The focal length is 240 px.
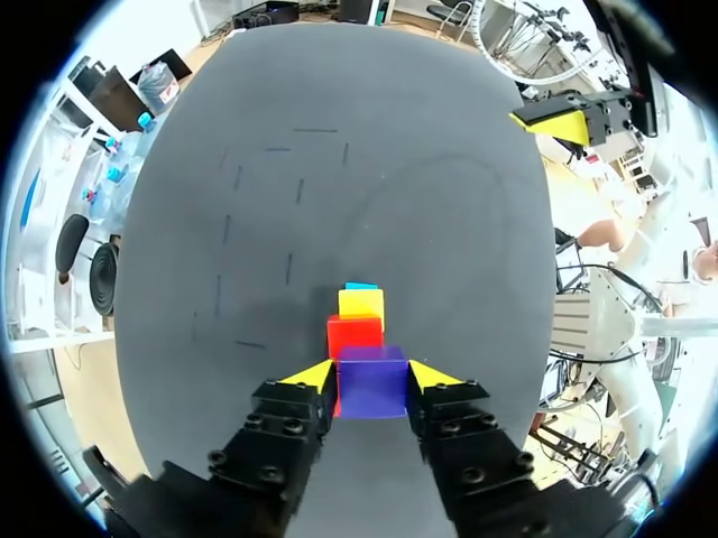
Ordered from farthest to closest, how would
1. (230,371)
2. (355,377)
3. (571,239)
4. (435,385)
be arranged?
(571,239) > (230,371) > (355,377) > (435,385)

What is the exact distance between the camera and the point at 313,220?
24.9 centimetres

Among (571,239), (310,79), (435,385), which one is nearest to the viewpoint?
(435,385)

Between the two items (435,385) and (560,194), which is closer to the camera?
(435,385)

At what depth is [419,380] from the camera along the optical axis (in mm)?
81

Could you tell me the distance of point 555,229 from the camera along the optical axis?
1.186 m

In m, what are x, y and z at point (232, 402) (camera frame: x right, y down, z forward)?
(-0.164, 0.154, 0.216)

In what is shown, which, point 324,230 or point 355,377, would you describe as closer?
point 355,377

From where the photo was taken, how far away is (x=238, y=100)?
0.248 m

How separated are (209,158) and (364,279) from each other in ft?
0.874

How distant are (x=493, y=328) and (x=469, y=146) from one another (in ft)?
0.856

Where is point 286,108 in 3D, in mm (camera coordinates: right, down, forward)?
(-117, -234, 257)

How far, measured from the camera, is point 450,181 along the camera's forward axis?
0.912 ft

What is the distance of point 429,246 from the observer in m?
0.265

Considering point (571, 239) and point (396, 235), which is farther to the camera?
point (571, 239)

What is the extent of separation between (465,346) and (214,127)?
458mm

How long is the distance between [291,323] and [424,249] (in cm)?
16.9

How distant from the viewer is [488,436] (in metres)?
0.048

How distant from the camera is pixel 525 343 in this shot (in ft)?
0.900

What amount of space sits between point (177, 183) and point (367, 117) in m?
0.280

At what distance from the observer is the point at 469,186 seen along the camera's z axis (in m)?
0.282

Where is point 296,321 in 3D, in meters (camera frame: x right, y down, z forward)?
(-0.077, 0.050, 0.238)

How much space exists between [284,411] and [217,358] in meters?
0.224
